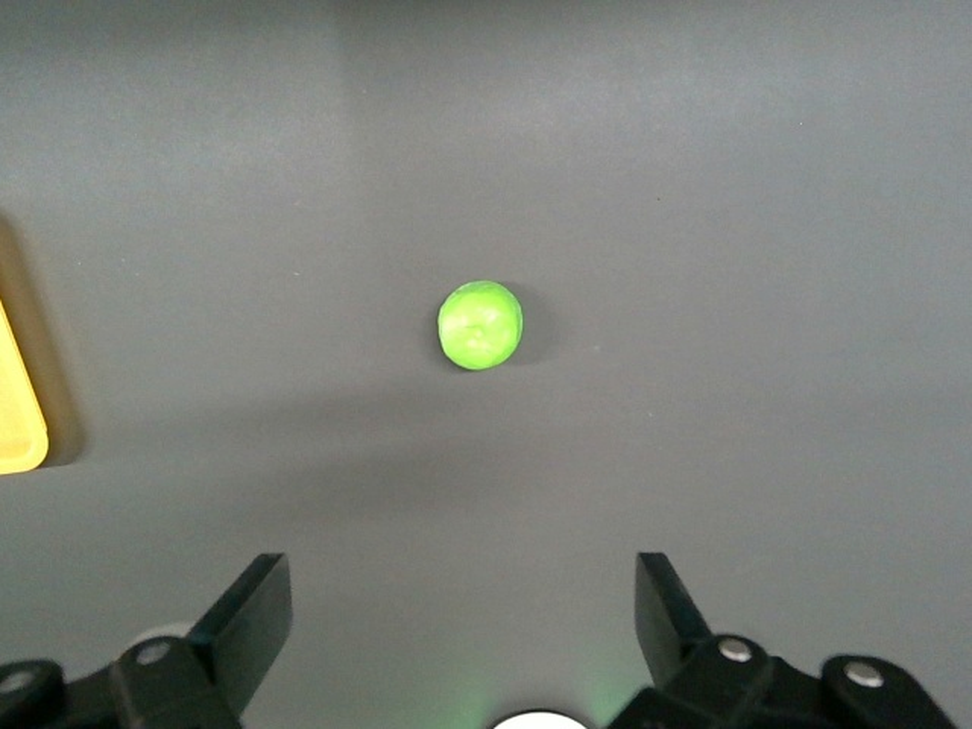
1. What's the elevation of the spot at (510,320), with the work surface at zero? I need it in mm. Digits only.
56
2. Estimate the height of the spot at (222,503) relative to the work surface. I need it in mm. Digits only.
0
